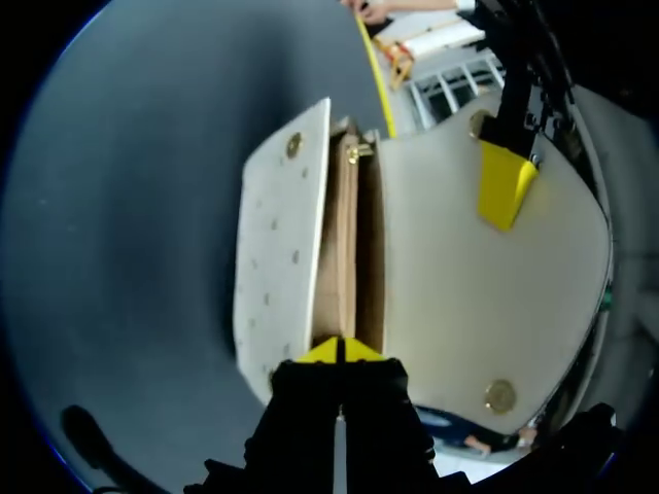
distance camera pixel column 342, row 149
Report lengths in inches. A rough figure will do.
approx. 5 inches
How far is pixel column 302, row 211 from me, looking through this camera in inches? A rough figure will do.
approx. 5 inches
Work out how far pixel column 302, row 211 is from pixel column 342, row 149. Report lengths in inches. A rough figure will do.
approx. 2 inches
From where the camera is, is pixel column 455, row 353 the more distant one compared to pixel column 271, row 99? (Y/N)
N
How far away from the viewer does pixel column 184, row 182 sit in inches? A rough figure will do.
approx. 6 inches
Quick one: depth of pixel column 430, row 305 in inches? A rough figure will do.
approx. 5 inches
